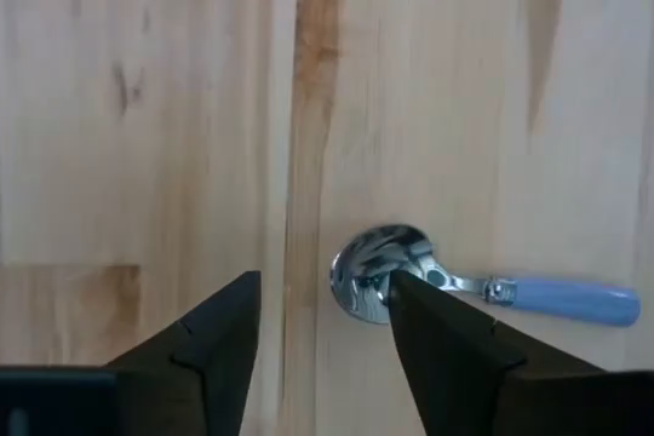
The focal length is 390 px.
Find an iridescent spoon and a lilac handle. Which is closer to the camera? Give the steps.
Iridescent spoon: at (393, 247), depth ≈ 13.9 cm
Lilac handle: at (586, 302), depth ≈ 17.3 cm
Comparison: 13.9 < 17.3
Closer: iridescent spoon
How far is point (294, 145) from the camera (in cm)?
12.9
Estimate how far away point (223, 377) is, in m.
0.068
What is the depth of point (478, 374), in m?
0.065
